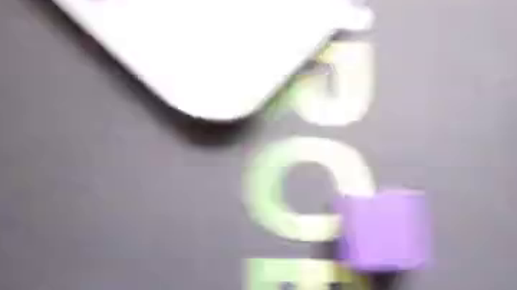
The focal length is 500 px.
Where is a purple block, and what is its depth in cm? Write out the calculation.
Pixel: (385, 237)
Endpoints: (384, 191), (384, 272)
Size in the image = 272 - 191 = 81 px
Actual size ~ 2.4 cm
Depth = focal length * actual size / size in the image = 500 * 2.4 / 81 = 14.8 cm
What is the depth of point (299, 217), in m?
0.164
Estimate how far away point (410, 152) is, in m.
0.164
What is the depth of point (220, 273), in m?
0.160
